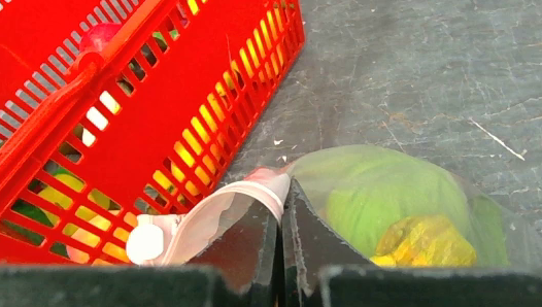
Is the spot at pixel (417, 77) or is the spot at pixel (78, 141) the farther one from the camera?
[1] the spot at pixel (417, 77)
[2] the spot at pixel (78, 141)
[1]
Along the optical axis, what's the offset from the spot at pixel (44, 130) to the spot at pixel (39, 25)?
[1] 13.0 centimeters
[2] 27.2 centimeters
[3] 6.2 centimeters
[2]
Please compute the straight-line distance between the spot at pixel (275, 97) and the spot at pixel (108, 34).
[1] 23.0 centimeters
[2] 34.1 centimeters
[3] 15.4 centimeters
[1]
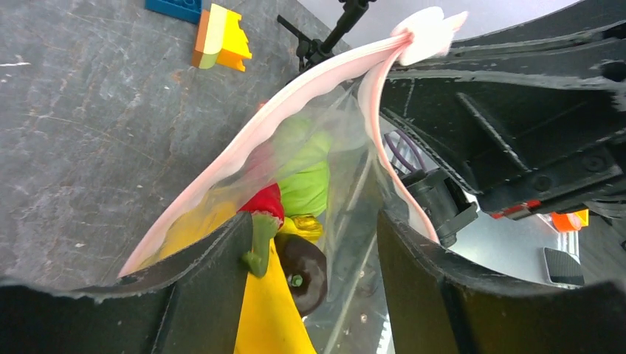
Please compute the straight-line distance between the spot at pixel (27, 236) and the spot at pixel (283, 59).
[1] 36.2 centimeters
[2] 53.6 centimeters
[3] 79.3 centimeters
[1]
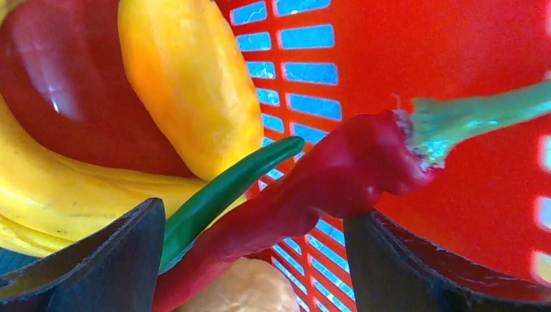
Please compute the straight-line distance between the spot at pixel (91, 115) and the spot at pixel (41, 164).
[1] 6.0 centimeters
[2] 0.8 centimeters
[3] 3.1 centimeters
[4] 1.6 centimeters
[1]
